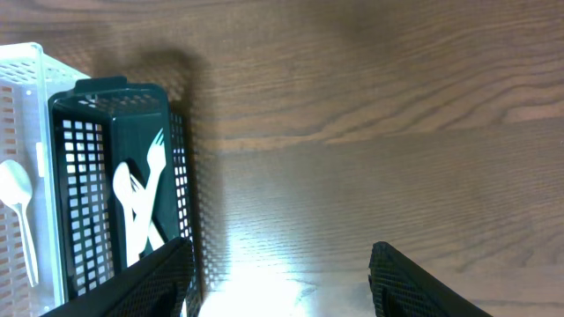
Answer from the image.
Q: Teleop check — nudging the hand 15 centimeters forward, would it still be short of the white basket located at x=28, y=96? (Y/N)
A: Y.
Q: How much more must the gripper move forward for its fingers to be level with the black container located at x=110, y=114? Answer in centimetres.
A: 27.5
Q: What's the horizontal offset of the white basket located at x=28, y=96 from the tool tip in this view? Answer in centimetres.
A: 33.0 left
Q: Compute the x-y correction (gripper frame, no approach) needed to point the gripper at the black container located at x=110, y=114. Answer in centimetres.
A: 21.5 left; 2.9 down
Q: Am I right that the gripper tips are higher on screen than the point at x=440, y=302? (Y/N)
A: Y.
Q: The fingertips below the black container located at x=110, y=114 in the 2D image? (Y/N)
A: Y.
